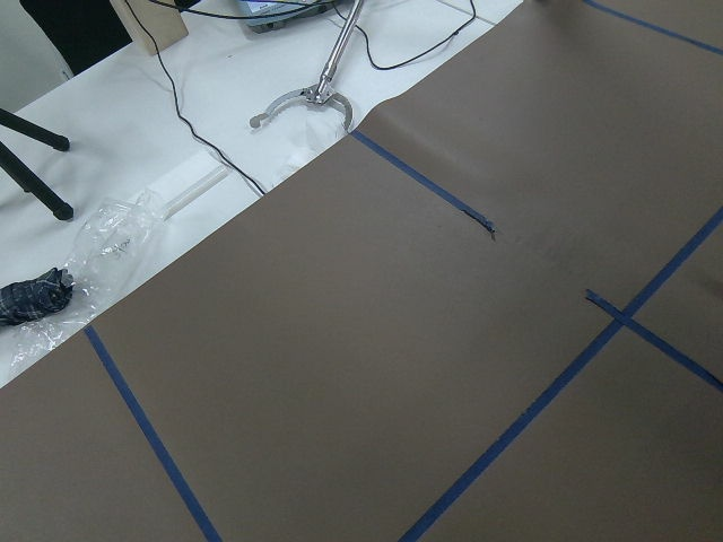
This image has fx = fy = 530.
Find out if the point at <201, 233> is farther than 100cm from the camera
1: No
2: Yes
1

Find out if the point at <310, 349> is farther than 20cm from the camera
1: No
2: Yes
2

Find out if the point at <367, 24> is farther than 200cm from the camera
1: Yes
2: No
2

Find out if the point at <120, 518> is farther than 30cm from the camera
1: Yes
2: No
1

